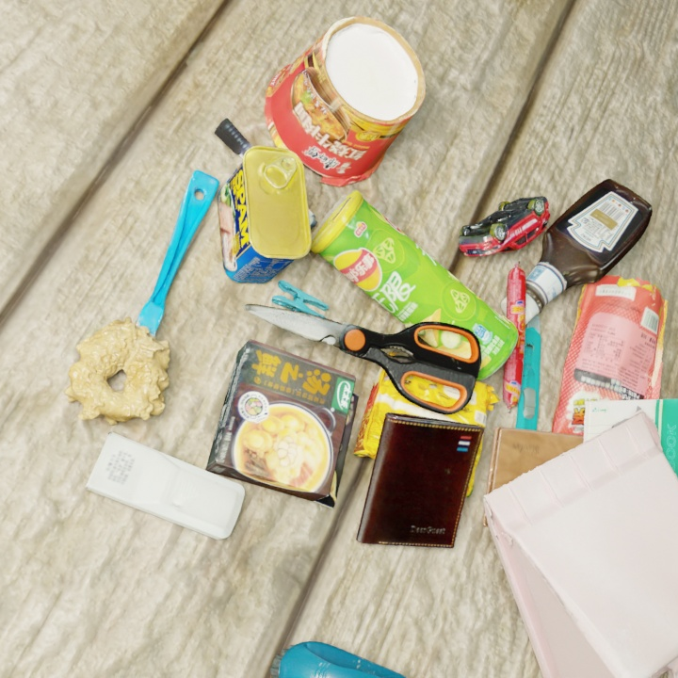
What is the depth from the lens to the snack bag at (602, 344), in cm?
93.3
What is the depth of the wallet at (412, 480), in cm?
78.1
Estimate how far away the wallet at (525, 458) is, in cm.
86.2
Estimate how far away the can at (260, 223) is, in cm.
76.8
